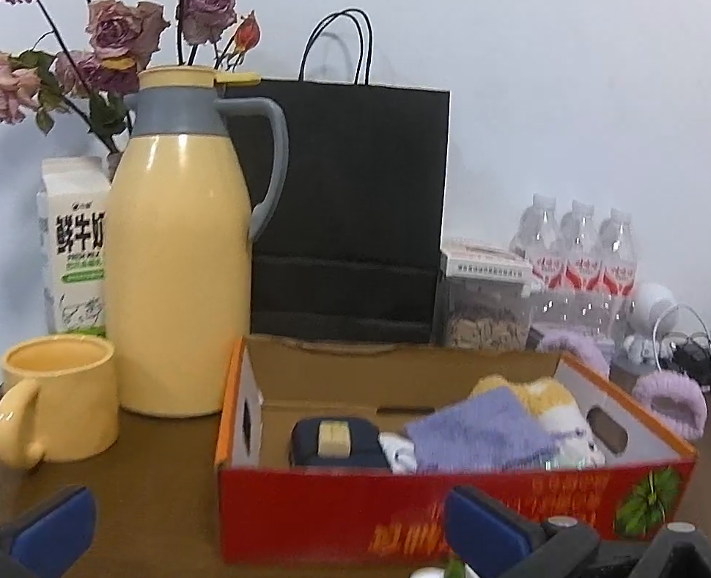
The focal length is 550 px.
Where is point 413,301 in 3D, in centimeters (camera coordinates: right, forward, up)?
(6.6, 61.7, -1.4)

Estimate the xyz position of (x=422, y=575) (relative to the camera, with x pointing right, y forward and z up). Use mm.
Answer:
(43, 280, -160)

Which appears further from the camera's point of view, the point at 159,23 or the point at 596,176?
the point at 596,176

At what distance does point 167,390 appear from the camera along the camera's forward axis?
1.481 feet

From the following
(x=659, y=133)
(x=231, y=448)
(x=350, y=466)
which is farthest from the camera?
(x=659, y=133)

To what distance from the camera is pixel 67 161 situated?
1.716 feet

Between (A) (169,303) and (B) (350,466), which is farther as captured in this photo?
(A) (169,303)

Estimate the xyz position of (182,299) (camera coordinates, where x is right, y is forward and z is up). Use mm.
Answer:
(-144, 445, -8)

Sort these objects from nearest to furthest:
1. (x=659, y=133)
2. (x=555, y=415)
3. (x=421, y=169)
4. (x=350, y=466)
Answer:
(x=350, y=466), (x=555, y=415), (x=421, y=169), (x=659, y=133)

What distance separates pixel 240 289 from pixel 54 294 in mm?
211

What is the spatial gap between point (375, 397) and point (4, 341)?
0.571m

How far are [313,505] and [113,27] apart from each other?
0.442 m

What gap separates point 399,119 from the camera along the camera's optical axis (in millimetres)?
578

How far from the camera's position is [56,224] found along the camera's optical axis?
0.498 metres

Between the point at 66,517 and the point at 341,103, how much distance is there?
54.1 centimetres

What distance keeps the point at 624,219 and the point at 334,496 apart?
2.038ft

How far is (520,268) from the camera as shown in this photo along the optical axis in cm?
57.1

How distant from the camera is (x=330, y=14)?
65.0 cm

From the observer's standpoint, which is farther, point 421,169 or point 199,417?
point 421,169

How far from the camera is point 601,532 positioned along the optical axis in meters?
0.317

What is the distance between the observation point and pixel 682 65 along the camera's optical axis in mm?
696

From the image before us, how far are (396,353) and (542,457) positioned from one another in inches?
8.03

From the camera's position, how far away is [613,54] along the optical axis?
0.688 meters
